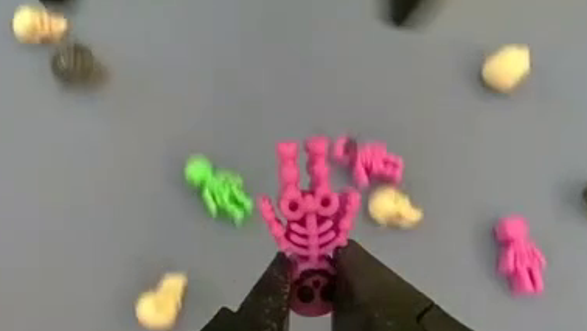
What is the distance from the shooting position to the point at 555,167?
0.274m

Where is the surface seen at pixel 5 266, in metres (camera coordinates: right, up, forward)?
(-0.119, -0.042, 0.195)

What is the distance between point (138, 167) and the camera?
0.226 m

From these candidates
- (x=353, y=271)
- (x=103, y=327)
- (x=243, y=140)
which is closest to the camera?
(x=353, y=271)

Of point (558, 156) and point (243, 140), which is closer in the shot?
point (243, 140)

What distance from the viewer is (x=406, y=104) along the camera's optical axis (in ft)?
0.890

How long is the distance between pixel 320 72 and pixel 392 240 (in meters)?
0.095

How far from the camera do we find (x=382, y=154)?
0.801 ft

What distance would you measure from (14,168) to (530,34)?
29.1 cm

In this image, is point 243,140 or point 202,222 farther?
point 243,140

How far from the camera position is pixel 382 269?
0.288 ft

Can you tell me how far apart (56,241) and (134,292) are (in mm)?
40

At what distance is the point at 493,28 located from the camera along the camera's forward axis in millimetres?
308

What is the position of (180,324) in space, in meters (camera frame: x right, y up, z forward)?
(-0.046, -0.065, 0.201)

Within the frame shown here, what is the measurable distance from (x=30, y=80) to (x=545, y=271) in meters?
0.262

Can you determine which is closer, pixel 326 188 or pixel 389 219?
pixel 326 188

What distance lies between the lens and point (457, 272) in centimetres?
23.7

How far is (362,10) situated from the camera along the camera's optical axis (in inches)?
11.57

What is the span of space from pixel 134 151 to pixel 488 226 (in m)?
0.172

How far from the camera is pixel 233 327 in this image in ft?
0.219

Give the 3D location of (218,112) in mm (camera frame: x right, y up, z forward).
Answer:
(-37, 26, 246)

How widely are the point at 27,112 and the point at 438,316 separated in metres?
0.216

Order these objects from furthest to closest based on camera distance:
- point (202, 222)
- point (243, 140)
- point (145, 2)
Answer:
1. point (145, 2)
2. point (243, 140)
3. point (202, 222)
